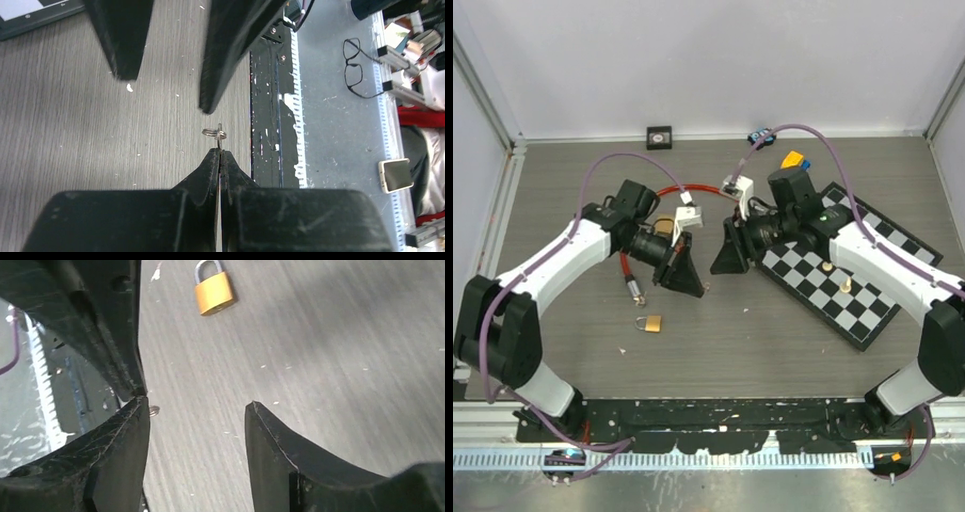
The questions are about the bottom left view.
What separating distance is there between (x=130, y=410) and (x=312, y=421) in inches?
8.38

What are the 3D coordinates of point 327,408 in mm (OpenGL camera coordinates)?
(86, -18, -301)

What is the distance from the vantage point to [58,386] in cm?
46.0

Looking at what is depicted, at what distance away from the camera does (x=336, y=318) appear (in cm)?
30.0

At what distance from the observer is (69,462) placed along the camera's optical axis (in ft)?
0.265

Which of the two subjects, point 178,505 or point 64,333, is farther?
point 178,505

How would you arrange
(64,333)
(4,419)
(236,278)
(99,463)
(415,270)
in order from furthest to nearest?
1. (4,419)
2. (236,278)
3. (415,270)
4. (64,333)
5. (99,463)

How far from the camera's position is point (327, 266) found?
30.5cm

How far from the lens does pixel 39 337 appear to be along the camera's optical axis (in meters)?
0.485

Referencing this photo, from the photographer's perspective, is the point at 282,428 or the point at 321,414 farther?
the point at 321,414

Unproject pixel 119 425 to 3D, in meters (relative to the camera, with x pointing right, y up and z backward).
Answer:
(-0.031, -0.012, -0.109)

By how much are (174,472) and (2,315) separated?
38.9 centimetres

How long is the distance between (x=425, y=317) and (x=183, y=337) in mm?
217

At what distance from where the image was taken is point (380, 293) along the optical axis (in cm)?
28.5

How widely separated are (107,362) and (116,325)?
0.88 inches

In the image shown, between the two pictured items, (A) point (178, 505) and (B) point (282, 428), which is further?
(A) point (178, 505)

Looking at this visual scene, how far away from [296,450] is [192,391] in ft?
0.904

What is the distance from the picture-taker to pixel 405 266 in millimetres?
277

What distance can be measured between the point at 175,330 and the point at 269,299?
0.108 meters

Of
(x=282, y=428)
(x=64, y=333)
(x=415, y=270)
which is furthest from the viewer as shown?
(x=415, y=270)

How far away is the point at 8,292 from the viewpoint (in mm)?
109

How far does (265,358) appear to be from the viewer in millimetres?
329

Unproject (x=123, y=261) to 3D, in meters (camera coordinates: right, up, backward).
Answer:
(-0.033, 0.041, -0.116)
